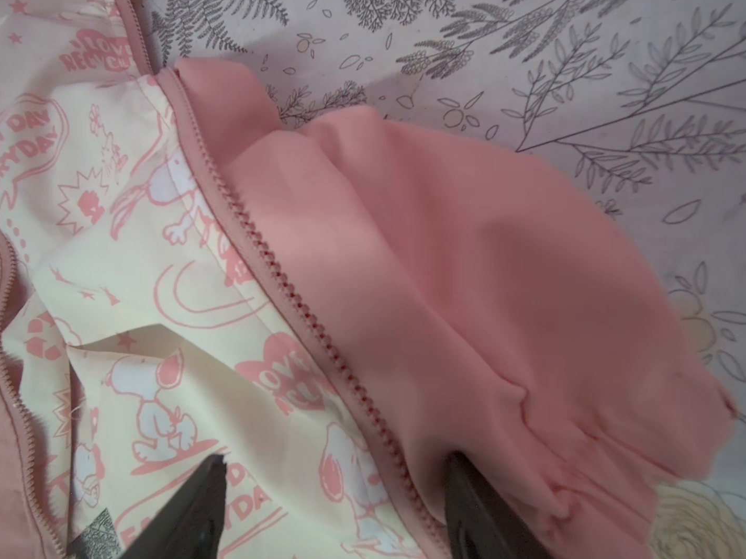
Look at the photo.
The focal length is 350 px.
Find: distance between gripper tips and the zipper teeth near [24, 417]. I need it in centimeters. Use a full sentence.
Measured from the fingertips, the zipper teeth near [24, 417] is 24.4 centimeters away.
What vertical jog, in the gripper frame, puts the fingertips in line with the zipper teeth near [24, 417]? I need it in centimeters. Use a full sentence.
In the gripper's frame, the vertical correction needed to align with the zipper teeth near [24, 417] is 9.2 centimeters down.
